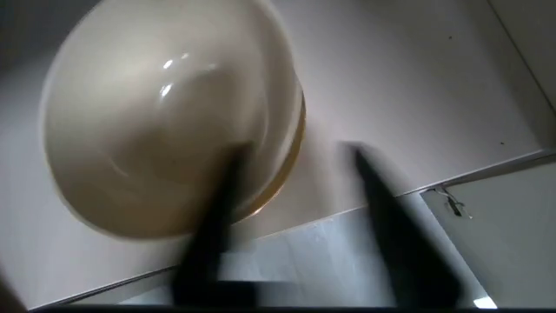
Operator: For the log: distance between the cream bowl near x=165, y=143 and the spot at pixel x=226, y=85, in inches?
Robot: around 2.0 in
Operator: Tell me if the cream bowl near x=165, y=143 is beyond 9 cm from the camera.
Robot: yes
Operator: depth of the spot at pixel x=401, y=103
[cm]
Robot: around 20.4 cm
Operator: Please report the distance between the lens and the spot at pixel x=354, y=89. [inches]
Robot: around 8.5 in
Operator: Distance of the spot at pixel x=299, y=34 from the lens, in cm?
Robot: around 23.3 cm
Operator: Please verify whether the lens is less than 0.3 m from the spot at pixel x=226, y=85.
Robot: yes
